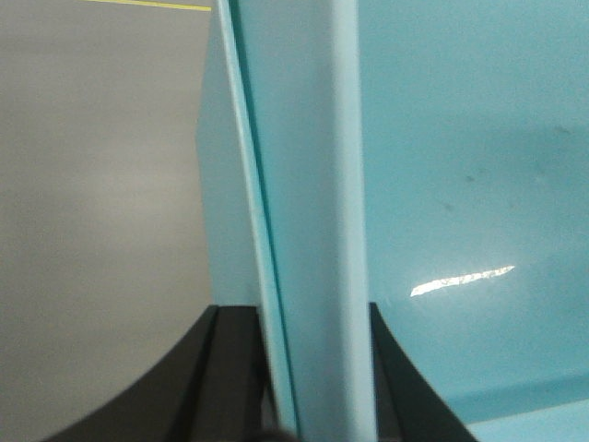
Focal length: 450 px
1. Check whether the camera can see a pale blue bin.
Yes.
